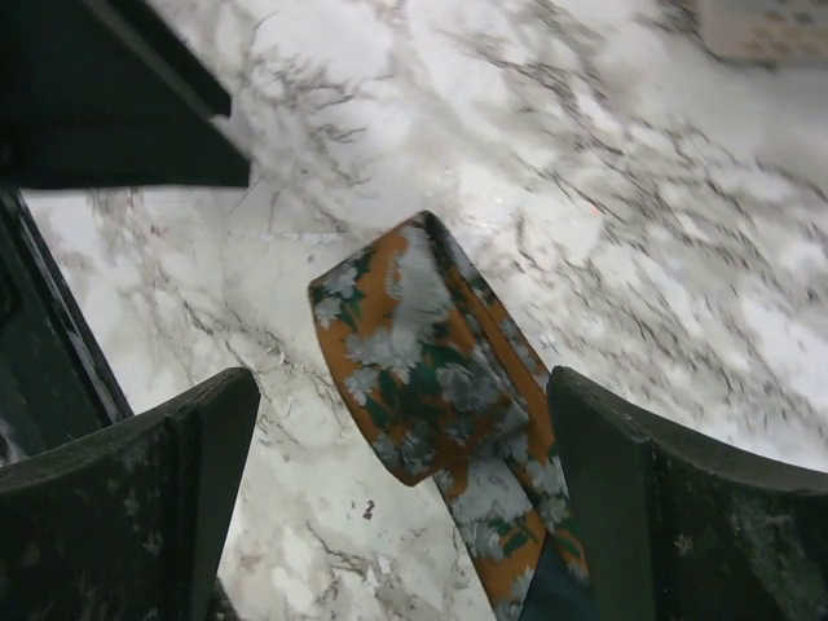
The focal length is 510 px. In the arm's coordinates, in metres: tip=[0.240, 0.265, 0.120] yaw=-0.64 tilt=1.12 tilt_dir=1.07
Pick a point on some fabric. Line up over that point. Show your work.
Fabric: pixel (437, 375)
Where the gripper would land: (438, 392)
Error right in the picture ~ 0.000 m
Error up in the picture ~ 0.005 m
Picture right, in the arm's axes = (cos(yaw), sin(yaw)) = (cos(-0.64), sin(-0.64)) = (0.802, -0.597)
Picture up, in the arm's axes = (-sin(yaw), cos(yaw)) = (0.597, 0.802)
Move = error right * picture right + error up * picture up = 0.000 * (0.802, -0.597) + 0.005 * (0.597, 0.802) = (0.003, 0.004) m
Target = tip + move = (0.240, 0.265) + (0.003, 0.004) = (0.243, 0.269) m
Distance to move = sqrt(0.003**2 + 0.004**2) = 0.005 m
Lined up before the move (within 0.02 m)? 0.005 < 0.02, so yes
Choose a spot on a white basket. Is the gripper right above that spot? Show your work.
White basket: pixel (740, 29)
Where the gripper would land: (438, 392)
Error right in the picture ~ 0.127 m
Error up in the picture ~ 0.143 m
Picture right, in the arm's axes = (cos(yaw), sin(yaw)) = (cos(-0.64), sin(-0.64)) = (0.802, -0.597)
Picture up, in the arm's axes = (-sin(yaw), cos(yaw)) = (0.597, 0.802)
Move = error right * picture right + error up * picture up = 0.127 * (0.802, -0.597) + 0.143 * (0.597, 0.802) = (0.187, 0.039) m
Target = tip + move = (0.240, 0.265) + (0.187, 0.039) = (0.427, 0.304) m
Distance to move = sqrt(0.187**2 + 0.039**2) = 0.191 m
Lined up (within 0.02 m)? 0.191 >= 0.02, so no
